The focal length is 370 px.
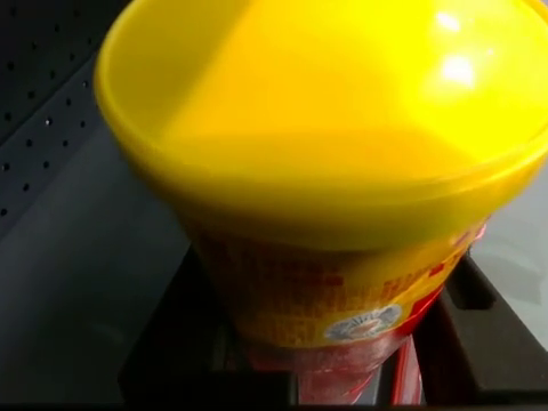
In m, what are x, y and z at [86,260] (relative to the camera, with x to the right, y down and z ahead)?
(-0.139, 0.042, 0.284)

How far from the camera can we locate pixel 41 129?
11.92 inches

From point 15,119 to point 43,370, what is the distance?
0.582ft

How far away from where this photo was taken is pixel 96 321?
0.258 metres

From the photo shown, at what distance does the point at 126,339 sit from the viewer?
25.0 cm

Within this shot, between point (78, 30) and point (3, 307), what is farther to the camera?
point (78, 30)

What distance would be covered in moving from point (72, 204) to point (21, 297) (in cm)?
8.0

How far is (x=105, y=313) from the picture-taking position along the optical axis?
0.854 feet

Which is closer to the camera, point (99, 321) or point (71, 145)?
point (99, 321)

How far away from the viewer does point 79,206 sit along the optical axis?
313mm

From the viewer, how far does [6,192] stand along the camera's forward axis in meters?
0.287

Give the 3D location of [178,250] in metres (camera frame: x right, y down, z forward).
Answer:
(-0.071, 0.034, 0.282)

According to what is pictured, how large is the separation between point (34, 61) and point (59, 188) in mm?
101

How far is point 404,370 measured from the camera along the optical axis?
8.63 inches

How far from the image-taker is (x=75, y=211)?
1.017 feet

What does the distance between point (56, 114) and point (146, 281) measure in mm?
161

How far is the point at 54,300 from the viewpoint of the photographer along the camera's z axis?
26.7cm

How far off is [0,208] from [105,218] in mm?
71

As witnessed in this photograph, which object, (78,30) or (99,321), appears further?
(78,30)

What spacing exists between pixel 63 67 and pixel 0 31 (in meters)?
0.052

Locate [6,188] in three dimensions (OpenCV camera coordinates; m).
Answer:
(-0.198, -0.012, 0.286)
